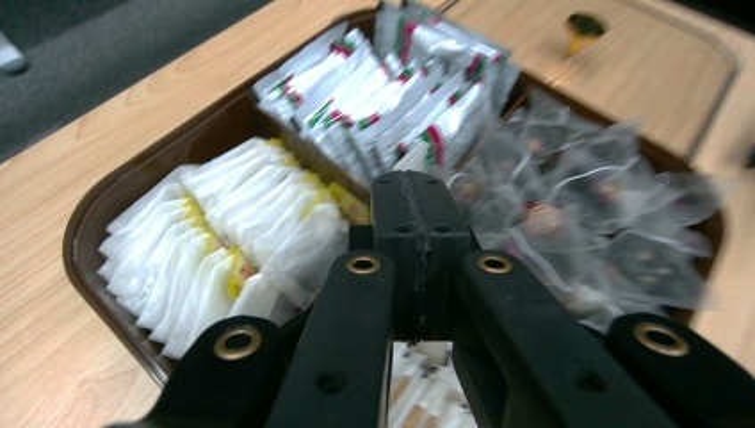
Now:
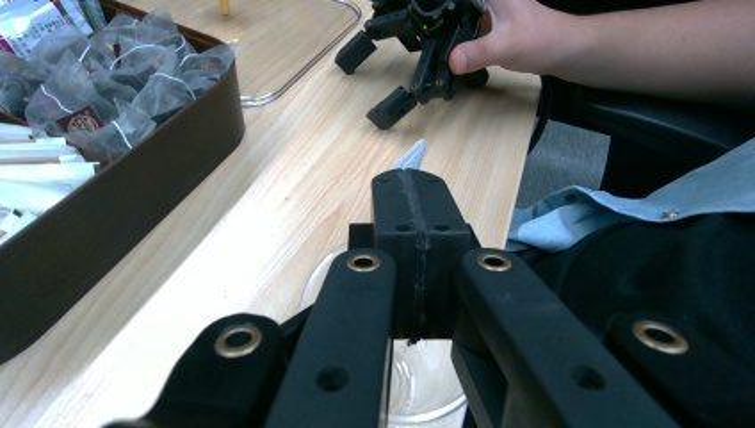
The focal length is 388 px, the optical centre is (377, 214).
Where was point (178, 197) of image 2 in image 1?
hidden
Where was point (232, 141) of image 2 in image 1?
hidden
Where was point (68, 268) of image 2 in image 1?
out of view
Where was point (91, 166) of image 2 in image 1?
hidden
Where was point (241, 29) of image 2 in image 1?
[589, 75]
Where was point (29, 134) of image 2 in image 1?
hidden
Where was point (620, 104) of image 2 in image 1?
out of view
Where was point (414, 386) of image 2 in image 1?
out of view
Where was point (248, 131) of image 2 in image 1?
hidden
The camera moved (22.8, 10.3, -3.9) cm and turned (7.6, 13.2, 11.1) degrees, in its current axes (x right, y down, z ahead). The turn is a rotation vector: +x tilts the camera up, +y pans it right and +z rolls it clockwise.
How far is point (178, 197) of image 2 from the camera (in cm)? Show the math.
Match in image 1: hidden, so can't triangulate
Depth by eye ~ 26.5 cm
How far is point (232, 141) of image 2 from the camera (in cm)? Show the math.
Match in image 1: hidden, so can't triangulate
Depth by eye ~ 29.8 cm
